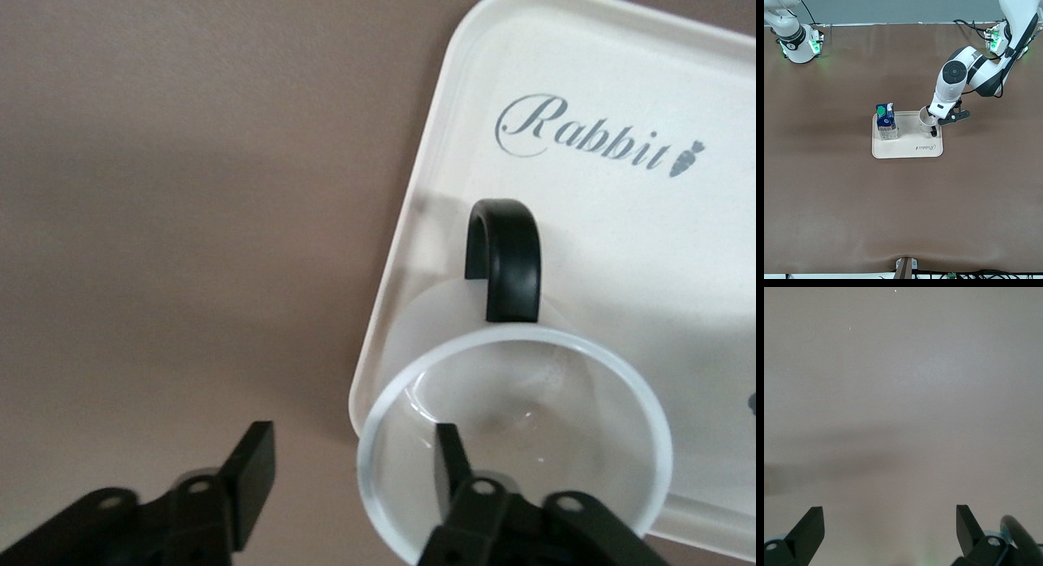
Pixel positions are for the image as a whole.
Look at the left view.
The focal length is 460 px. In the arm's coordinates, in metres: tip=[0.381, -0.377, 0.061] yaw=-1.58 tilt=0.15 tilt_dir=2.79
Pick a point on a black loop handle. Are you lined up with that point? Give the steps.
Black loop handle: at (514, 265)
Spot straight below the gripper: (366, 386)
Error right in the image ≈ 0.052 m
Error up in the image ≈ 0.072 m
Image right, in the arm's axes = (cos(yaw), sin(yaw)) = (cos(-1.58), sin(-1.58)) = (-0.009, -1.000)
Image up, in the arm's axes = (-sin(yaw), cos(yaw)) = (1.000, -0.009)
Move = error right × image right + error up × image up = 0.052 × (-0.009, -1.000) + 0.072 × (1.000, -0.009) = (0.072, -0.053) m
New position = tip + move = (0.381, -0.377) + (0.072, -0.053) = (0.453, -0.430) m
Distance to move = √(0.072² + (-0.053)²) = 0.089 m
Lined up (within 0.02 m)? 0.089 ≥ 0.02, so no
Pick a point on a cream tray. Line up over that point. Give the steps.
Cream tray: at (614, 225)
Spot straight below the gripper: (366, 386)
Error right in the image ≈ 0.113 m
Error up in the image ≈ 0.076 m
Image right, in the arm's axes = (cos(yaw), sin(yaw)) = (cos(-1.58), sin(-1.58)) = (-0.009, -1.000)
Image up, in the arm's axes = (-sin(yaw), cos(yaw)) = (1.000, -0.009)
Move = error right × image right + error up × image up = 0.113 × (-0.009, -1.000) + 0.076 × (1.000, -0.009) = (0.075, -0.114) m
New position = tip + move = (0.381, -0.377) + (0.075, -0.114) = (0.456, -0.491) m
Distance to move = √(0.075² + (-0.114)²) = 0.136 m
Lined up to begin with (within 0.02 m)? 0.136 ≥ 0.02, so no
